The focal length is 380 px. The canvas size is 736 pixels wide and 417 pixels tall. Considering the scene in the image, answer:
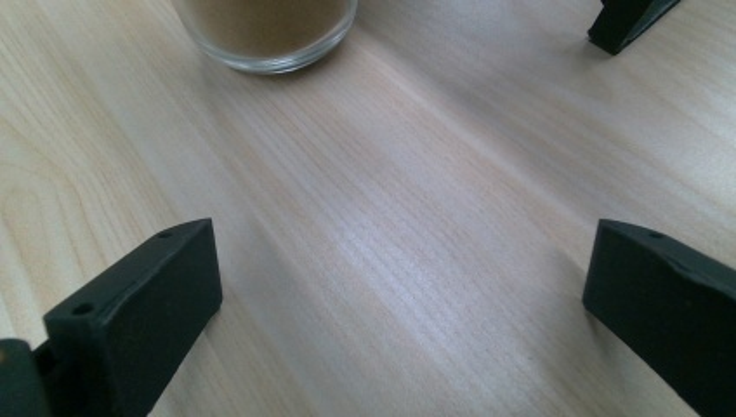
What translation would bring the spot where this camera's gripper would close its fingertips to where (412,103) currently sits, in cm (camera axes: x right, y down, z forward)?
(0.6, -4.0, 1.0)

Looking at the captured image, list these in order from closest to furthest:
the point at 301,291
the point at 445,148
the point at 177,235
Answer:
the point at 177,235 → the point at 301,291 → the point at 445,148

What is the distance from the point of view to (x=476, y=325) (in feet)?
0.298

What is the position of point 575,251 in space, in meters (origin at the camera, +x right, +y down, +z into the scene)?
(0.055, 0.011, 0.100)

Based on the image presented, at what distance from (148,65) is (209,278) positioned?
0.306 ft

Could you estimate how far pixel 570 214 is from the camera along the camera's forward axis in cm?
10.5

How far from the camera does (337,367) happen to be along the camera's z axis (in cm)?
8.6

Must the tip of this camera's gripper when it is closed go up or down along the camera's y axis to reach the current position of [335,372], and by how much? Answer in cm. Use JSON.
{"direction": "down", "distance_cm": 3.1}

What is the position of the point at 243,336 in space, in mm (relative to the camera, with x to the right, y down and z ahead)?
(-29, 30, 89)

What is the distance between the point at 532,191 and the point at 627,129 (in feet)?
0.134

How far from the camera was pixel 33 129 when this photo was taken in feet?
0.380

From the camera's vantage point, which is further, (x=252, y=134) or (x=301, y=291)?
(x=252, y=134)

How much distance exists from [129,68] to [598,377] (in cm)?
16.6

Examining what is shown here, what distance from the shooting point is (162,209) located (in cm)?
10.4

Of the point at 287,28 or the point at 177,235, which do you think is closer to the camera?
the point at 177,235

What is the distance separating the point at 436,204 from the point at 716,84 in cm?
10.6

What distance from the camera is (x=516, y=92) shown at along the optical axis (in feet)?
0.406

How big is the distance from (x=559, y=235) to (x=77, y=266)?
12.7 cm

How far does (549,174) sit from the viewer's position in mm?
110

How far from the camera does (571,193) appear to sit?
0.108m

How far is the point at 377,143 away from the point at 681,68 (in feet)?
0.356

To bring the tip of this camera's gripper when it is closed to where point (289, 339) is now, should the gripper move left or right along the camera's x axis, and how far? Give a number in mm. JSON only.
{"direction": "left", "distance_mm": 27}

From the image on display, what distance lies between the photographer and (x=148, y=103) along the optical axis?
12.1 cm

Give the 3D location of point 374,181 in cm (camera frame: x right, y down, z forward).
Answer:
(0.2, -0.8, 10.9)

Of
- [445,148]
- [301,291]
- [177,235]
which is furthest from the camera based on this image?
[445,148]

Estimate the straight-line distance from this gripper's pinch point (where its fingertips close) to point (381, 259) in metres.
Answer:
0.017
